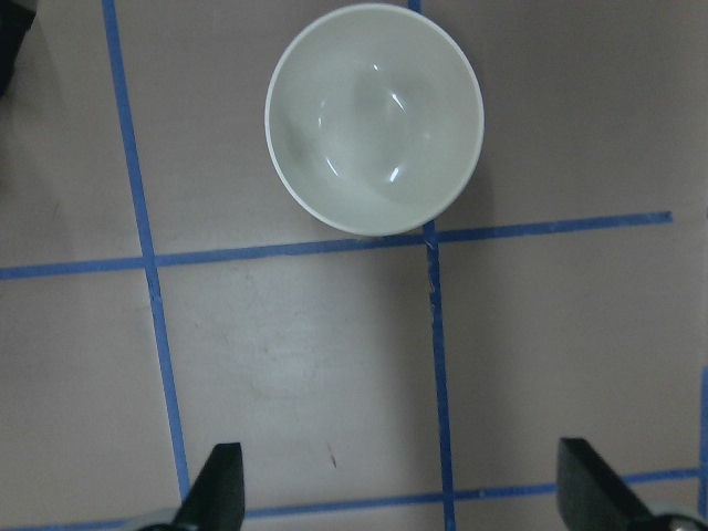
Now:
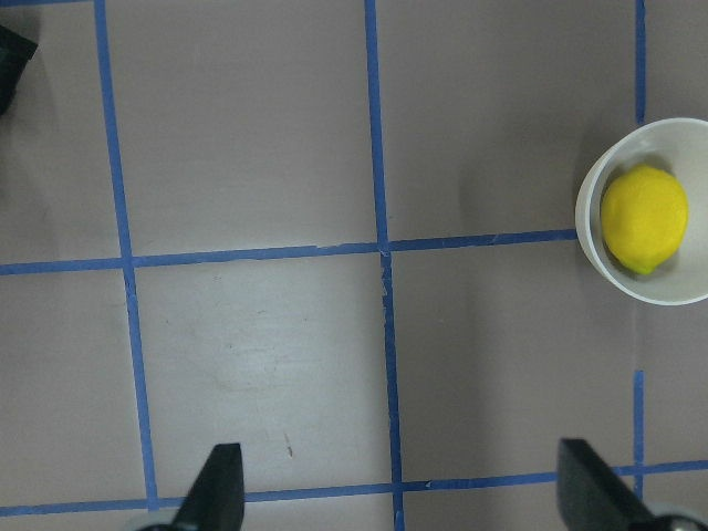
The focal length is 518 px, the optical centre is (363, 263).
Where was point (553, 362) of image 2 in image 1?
[616, 359]
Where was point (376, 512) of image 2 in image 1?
[426, 523]
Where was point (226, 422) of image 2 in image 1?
[262, 431]
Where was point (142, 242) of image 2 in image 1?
[164, 239]
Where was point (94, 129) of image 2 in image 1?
[107, 114]
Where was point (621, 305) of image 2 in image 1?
[691, 297]
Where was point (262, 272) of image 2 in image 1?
[299, 269]
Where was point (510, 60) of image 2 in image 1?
[576, 24]
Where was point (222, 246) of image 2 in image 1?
[254, 241]
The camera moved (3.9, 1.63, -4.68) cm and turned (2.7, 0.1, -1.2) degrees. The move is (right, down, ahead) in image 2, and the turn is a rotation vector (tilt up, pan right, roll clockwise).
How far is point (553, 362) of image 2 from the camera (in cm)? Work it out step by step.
In image 1: (616, 359)
Lens distortion: small
Corrected for the turn = (616, 359) rotated by (-2.7, -0.1, 1.2) degrees = (615, 390)
Parallax in x = 615 − 553 = 62 px
Pixels from centre = 615 − 363 = 252 px
Depth = (focal length × move right − pixels from centre × move ahead) / parallax = (518 × 3.9 − 252 × (-4.68)) / 62 = (2020.2 − (-1179.36)) / 62 = 3199.56 / 62 = 51.6 cm
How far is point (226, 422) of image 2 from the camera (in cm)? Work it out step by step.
In image 1: (262, 431)
Lens distortion: small
Corrected for the turn = (262, 431) rotated by (-2.7, -0.1, 1.2) degrees = (256, 456)
Parallax in y = 456 − 422 = 34 px
Pixels from centre = 456 − 263 = 193 px
Depth = (focal length × move down − pixels from centre × move ahead) / parallax = (518 × 1.63 − 193 × (-4.68)) / 34 = (844.34 − (-903.24)) / 34 = 1747.58 / 34 = 51.4 cm
